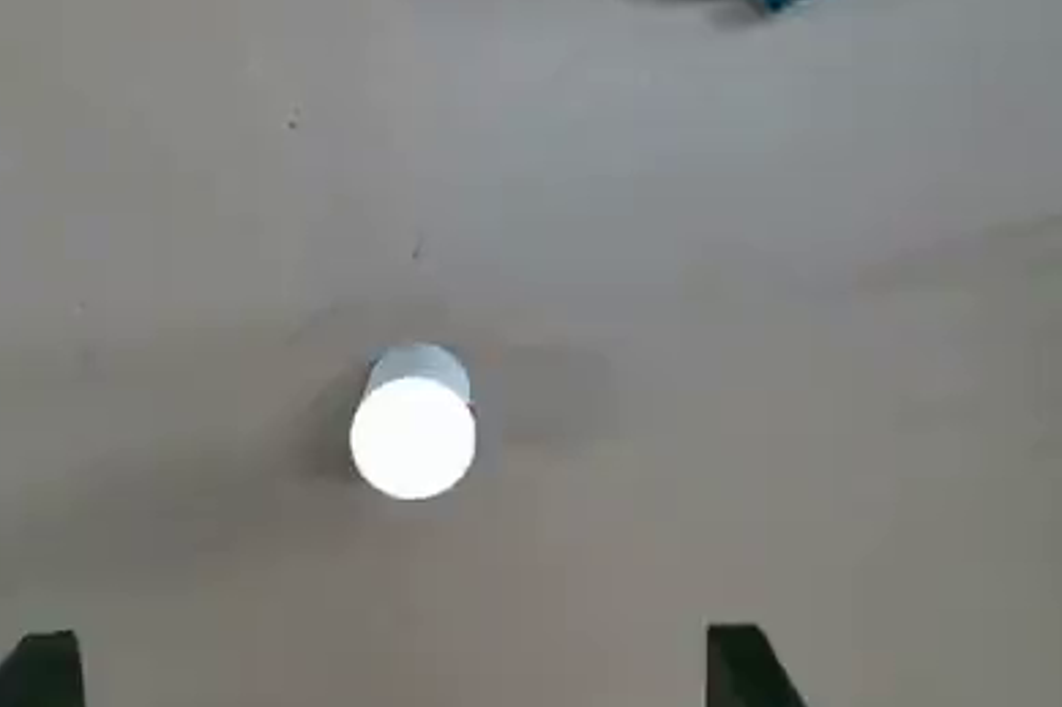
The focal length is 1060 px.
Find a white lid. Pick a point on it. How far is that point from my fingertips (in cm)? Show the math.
Where the fingertips would meet: pixel (404, 634), depth ≈ 15.6 cm
White lid: pixel (413, 435), depth ≈ 48.2 cm
Forward = object depth - fingertip depth = 48.2 - 15.6 = 32.6 cm
Right of the fingertips ≈ -1.4 cm
Down from the fingertips ≈ 2.3 cm
Distance = √(forward² + right² + down²) = √(32.6² + (-1.4)² + 2.3²) = 32.7 cm
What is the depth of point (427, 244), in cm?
59.5
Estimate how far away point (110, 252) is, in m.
0.595
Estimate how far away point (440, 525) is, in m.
0.608
